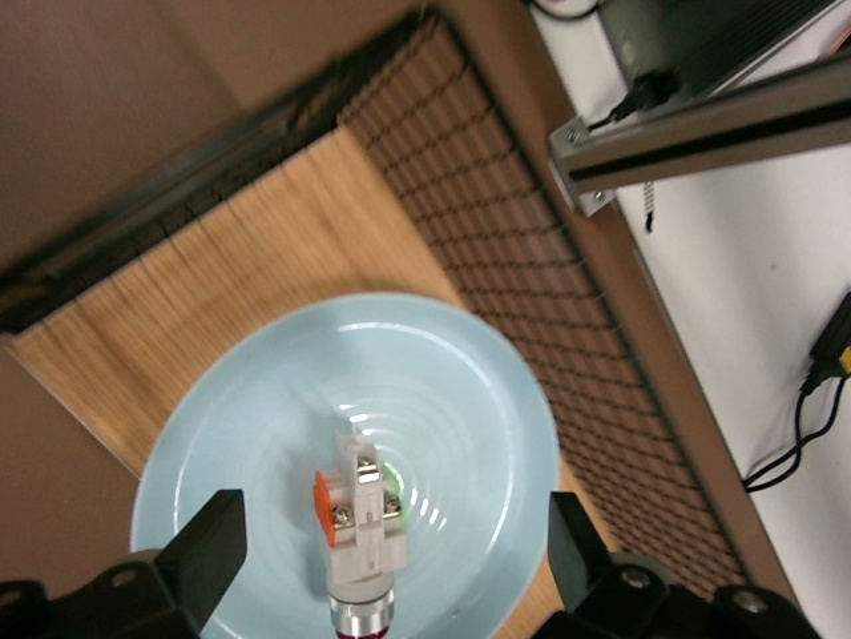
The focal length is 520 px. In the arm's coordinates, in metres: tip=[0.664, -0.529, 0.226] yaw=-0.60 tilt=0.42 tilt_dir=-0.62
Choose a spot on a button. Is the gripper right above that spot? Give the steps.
Button: pixel (363, 513)
Spot straight below the gripper: (361, 477)
Offset right in the image ≈ 0.000 m
Offset up in the image ≈ -0.014 m
Image right, in the arm's axes = (cos(yaw), sin(yaw)) = (cos(-0.60), sin(-0.60)) = (0.825, -0.565)
Image up, in the arm's axes = (-sin(yaw), cos(yaw)) = (0.565, 0.825)
Move = offset right · image right + offset up · image up = 0.000 · (0.825, -0.565) + (-0.014) · (0.565, 0.825) = (-0.008, -0.012) m
Target = tip + move = (0.664, -0.529) + (-0.008, -0.012) = (0.656, -0.541) m
Length of the move = √((-0.008)² + (-0.012)²) = 0.014 m
Lined up (within 0.02 m)? 0.014 < 0.02, so yes
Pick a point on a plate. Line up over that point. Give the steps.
Plate: pixel (439, 373)
Spot straight below the gripper: (361, 477)
Offset right in the image ≈ 0.046 m
Offset up in the image ≈ 0.032 m
Image right, in the arm's axes = (cos(yaw), sin(yaw)) = (cos(-0.60), sin(-0.60)) = (0.825, -0.565)
Image up, in the arm's axes = (-sin(yaw), cos(yaw)) = (0.565, 0.825)
Move = offset right · image right + offset up · image up = 0.046 · (0.825, -0.565) + 0.032 · (0.565, 0.825) = (0.056, 0.000) m
Target = tip + move = (0.664, -0.529) + (0.056, 0.000) = (0.720, -0.529) m
Length of the move = √(0.056² + 0.000²) = 0.056 m
Lined up before the move (within 0.02 m)? 0.056 ≥ 0.02, so no
